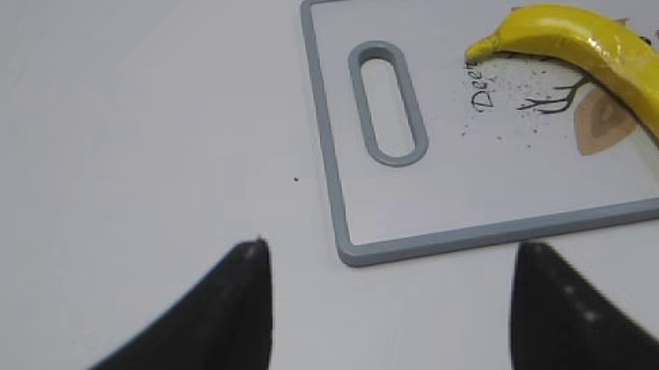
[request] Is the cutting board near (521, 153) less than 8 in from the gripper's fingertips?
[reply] nope
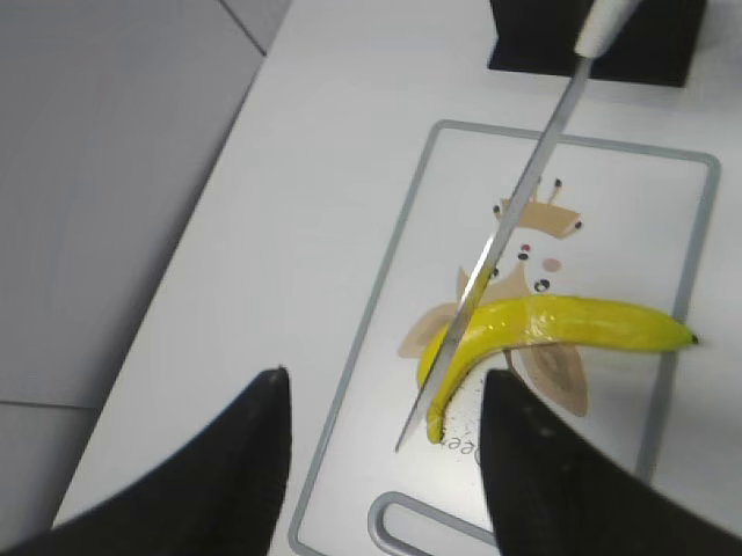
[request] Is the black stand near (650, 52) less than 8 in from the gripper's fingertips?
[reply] nope
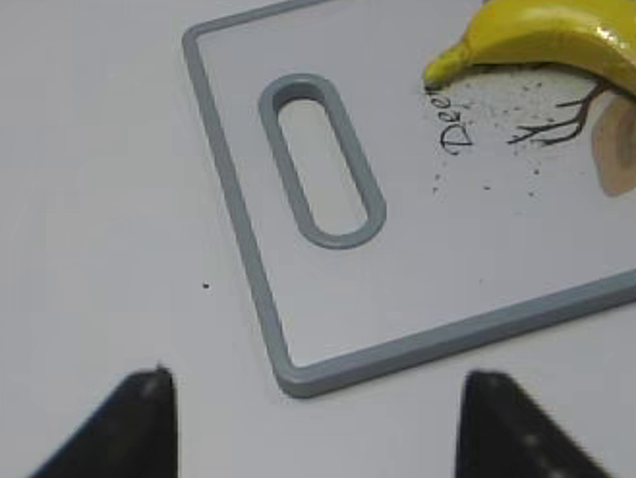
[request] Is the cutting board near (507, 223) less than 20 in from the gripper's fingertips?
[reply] yep
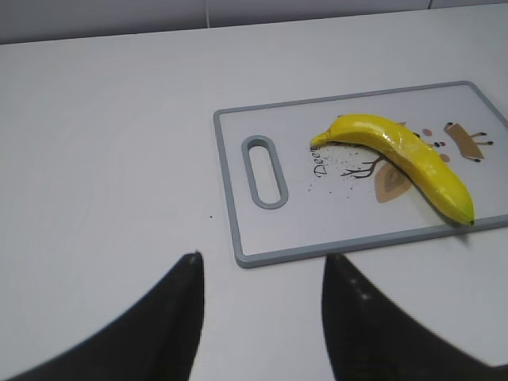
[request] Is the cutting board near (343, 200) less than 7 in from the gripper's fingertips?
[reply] nope
